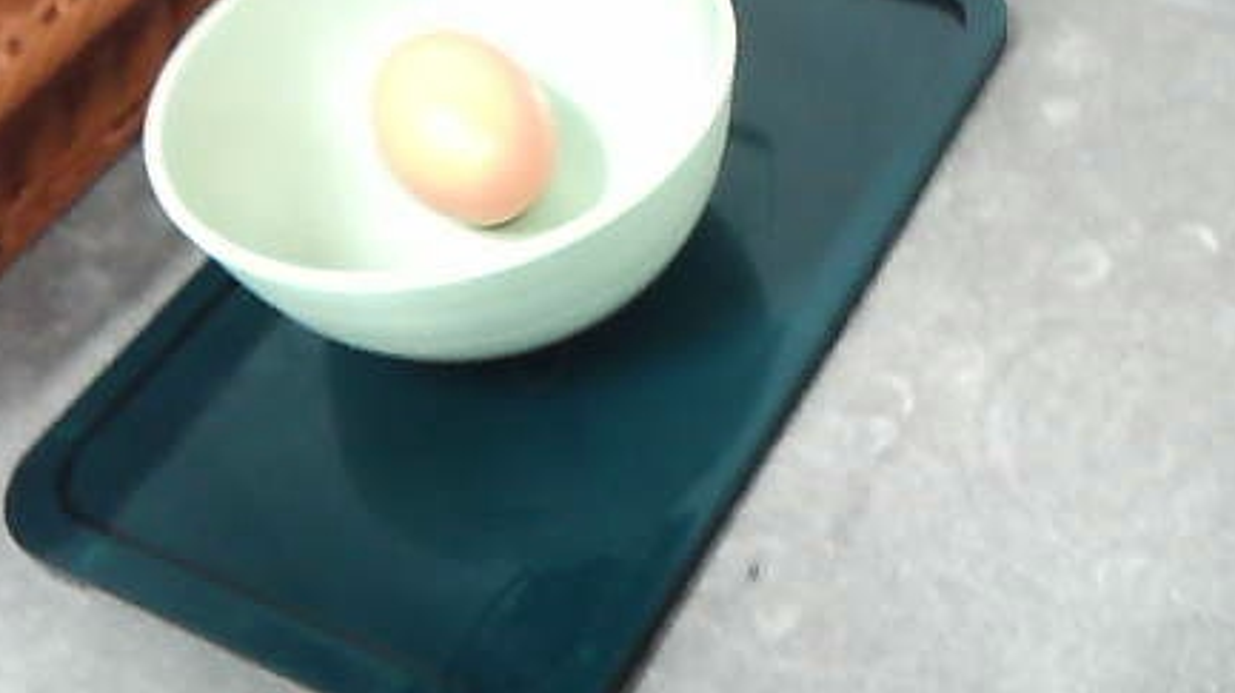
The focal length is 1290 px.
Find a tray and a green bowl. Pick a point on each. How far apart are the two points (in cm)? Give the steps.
Tray: pixel (503, 546), depth: about 29.1 cm
Green bowl: pixel (486, 298), depth: about 26.8 cm
Difference across the image: about 5.2 cm
Depth difference = 29.1 - 26.8 = 2.3 cm
Straight-line distance = sqrt(difference across the image^2 + depth difference^2) = sqrt(5.2^2 + 2.3^2) = 5.7 cm
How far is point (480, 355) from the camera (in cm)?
29.2
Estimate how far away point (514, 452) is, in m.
0.30
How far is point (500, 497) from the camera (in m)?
0.30
